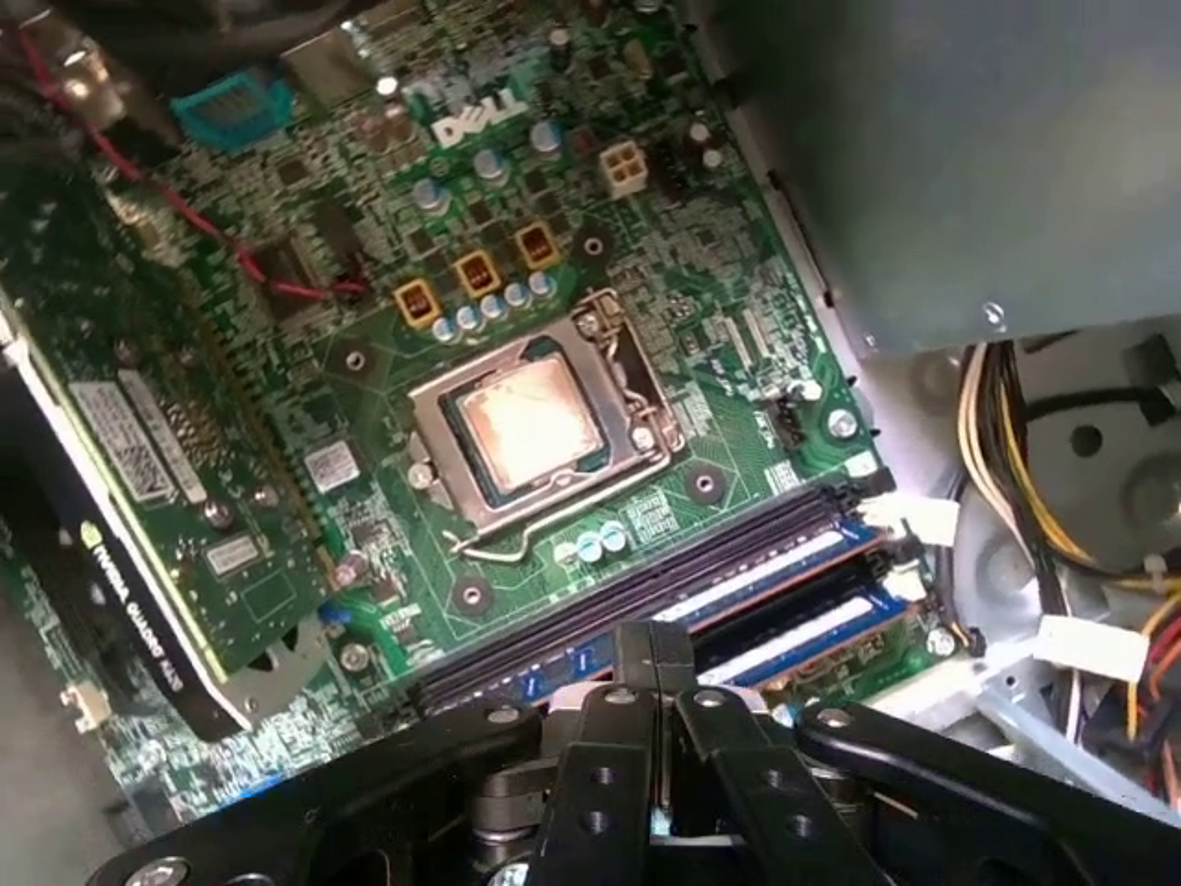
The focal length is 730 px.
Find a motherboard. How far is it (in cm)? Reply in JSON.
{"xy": [462, 379], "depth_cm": 20.5}
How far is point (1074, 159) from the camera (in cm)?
10.7
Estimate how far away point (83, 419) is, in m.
0.137
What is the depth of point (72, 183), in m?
0.173
